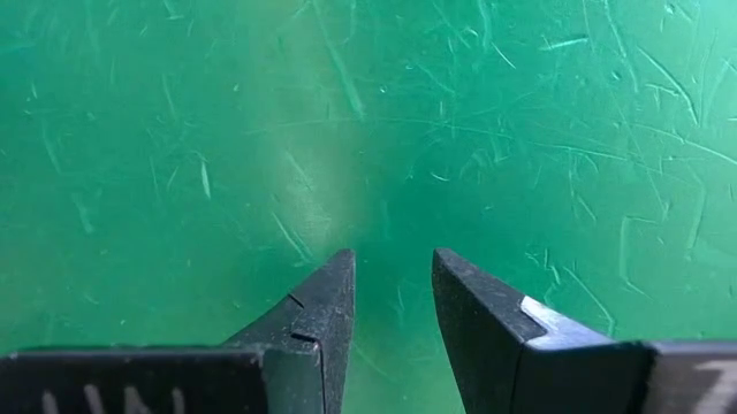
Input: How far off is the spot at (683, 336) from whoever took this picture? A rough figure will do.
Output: 116mm
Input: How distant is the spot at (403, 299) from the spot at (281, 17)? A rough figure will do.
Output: 102mm
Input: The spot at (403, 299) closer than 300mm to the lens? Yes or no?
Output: Yes
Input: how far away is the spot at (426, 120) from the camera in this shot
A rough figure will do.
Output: 121mm
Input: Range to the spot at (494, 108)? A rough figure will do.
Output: 120mm
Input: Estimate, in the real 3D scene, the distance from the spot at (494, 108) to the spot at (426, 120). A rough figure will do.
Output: 22mm
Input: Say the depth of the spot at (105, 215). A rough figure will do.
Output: 129mm
